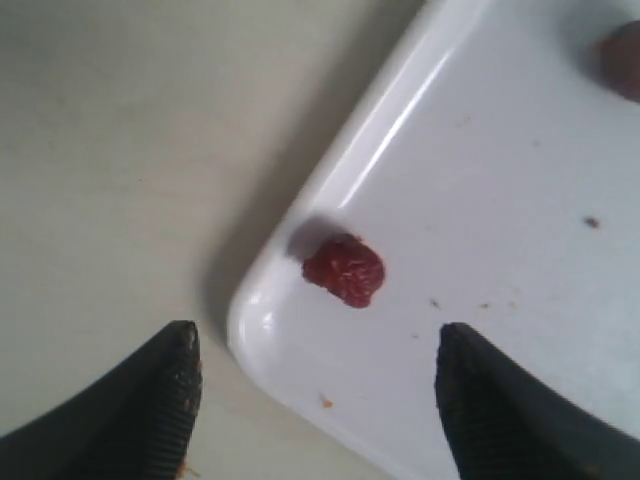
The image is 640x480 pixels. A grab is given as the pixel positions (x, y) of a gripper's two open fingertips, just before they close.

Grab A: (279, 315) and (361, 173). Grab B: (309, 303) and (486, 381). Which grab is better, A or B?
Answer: A

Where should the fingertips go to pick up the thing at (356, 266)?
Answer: [[321, 308], [374, 214]]

